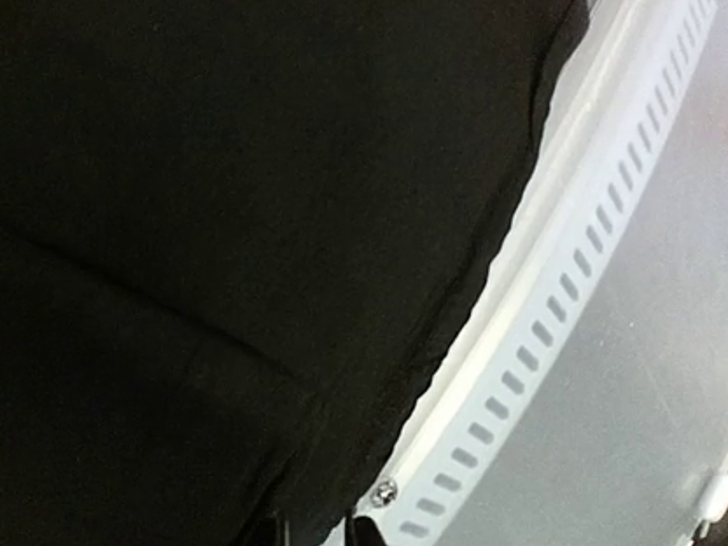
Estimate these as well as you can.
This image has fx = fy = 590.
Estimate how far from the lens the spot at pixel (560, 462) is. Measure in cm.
Depth: 25.3 cm.
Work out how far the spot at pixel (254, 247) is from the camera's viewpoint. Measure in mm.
129 mm.
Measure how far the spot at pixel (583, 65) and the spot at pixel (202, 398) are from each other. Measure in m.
Straight line: 0.163 m.
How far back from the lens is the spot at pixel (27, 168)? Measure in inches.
Roughly 3.7 in.
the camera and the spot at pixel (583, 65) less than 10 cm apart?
No.
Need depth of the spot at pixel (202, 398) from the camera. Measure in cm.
The depth is 13.0 cm.
